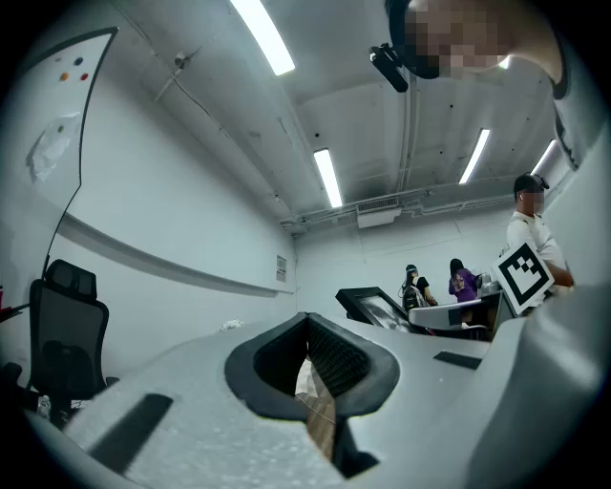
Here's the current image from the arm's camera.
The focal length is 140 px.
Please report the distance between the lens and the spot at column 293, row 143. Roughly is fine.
Around 2.0 metres
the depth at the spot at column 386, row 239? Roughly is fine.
Around 3.2 metres
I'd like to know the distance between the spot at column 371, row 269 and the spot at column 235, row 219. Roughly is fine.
Around 3.0 metres
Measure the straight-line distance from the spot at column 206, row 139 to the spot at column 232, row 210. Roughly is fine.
Around 1.1 metres
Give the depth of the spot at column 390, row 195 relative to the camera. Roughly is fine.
Around 2.5 metres
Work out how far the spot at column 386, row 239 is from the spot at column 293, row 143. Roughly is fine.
Around 2.9 metres
